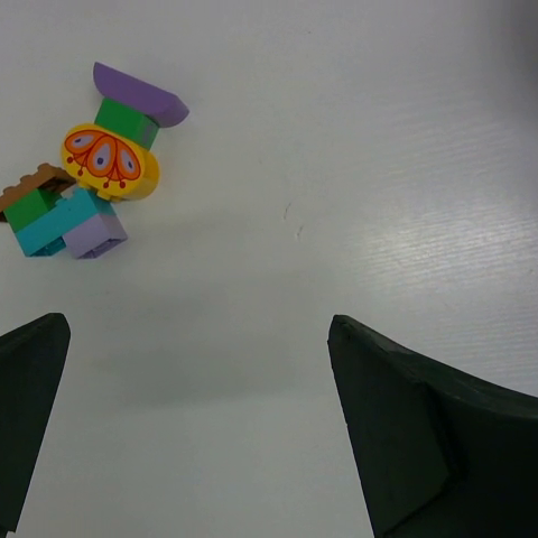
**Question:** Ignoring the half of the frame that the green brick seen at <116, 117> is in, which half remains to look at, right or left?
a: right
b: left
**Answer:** a

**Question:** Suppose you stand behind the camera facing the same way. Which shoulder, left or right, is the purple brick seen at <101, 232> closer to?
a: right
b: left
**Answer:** b

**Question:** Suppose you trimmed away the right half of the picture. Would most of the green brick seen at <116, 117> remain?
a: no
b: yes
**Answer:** b

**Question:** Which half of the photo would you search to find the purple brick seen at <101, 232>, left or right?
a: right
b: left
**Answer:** b

